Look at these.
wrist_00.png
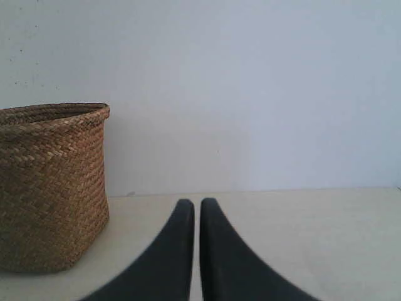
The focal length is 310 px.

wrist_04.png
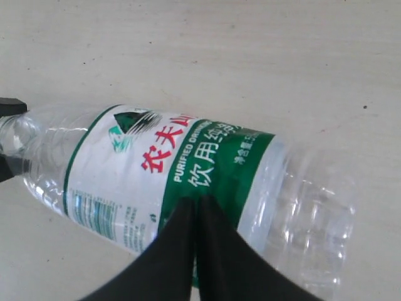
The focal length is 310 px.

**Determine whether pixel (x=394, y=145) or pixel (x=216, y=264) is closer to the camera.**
Pixel (x=216, y=264).

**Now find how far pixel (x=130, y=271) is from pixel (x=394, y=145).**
14.3 cm.

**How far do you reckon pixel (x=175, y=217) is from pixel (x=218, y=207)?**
1.6 cm.

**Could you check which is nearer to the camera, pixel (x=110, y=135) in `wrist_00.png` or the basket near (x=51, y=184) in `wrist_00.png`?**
The basket near (x=51, y=184) in `wrist_00.png`.

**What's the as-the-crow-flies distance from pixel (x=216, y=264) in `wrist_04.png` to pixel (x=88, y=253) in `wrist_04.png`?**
16.2 cm.

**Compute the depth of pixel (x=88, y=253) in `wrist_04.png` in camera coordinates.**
20.7 cm.

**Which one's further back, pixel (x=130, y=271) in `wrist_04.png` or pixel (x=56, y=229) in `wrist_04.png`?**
Pixel (x=56, y=229) in `wrist_04.png`.

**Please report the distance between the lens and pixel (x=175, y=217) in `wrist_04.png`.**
9.7 cm.

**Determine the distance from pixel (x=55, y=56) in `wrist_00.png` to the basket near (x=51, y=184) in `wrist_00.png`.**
31.8 cm.

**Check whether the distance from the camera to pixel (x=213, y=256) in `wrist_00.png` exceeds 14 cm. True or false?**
False.

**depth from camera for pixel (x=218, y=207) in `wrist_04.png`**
10.5 cm.

